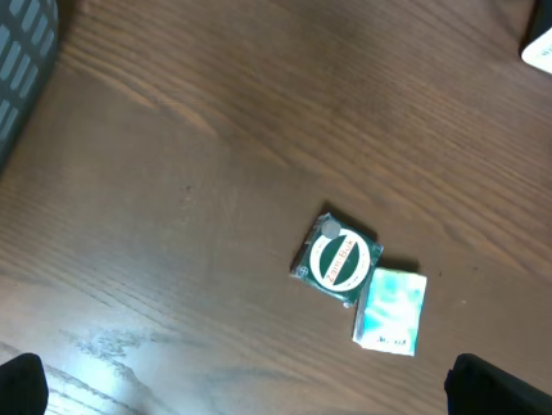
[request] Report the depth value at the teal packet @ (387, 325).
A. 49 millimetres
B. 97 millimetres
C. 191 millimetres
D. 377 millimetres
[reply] D
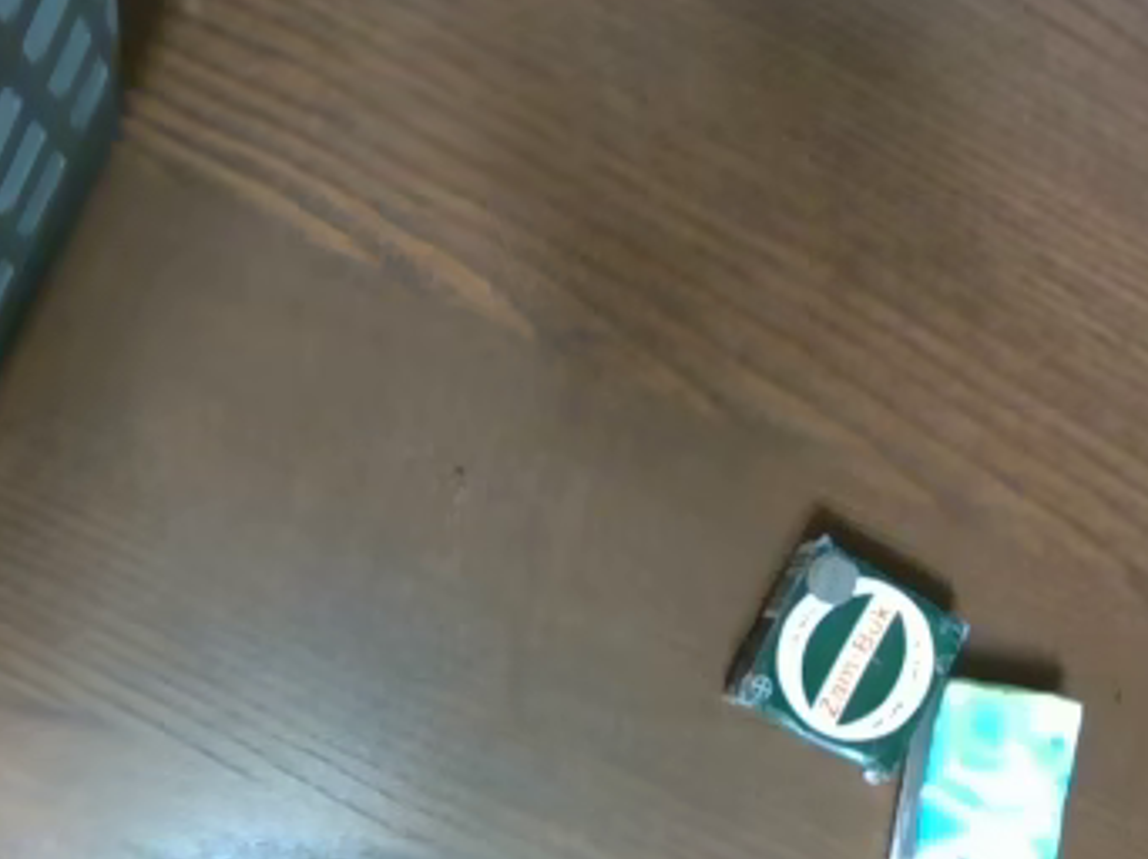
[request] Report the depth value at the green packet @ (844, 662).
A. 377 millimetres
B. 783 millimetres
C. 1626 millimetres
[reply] A
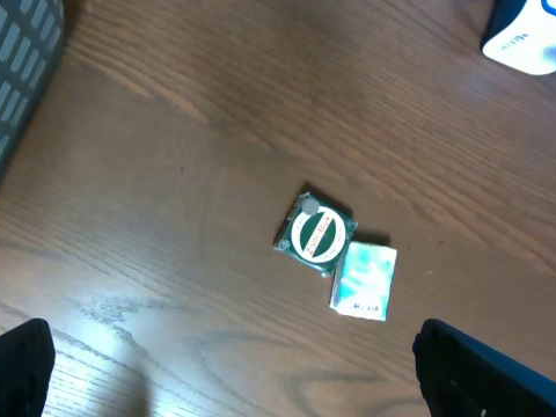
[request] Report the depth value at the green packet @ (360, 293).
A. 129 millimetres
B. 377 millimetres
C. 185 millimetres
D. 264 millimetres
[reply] B
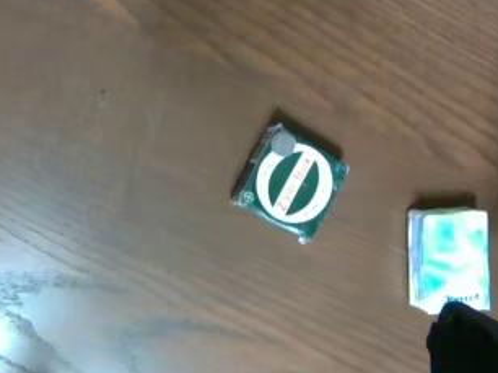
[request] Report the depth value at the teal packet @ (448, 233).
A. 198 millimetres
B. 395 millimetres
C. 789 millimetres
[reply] B
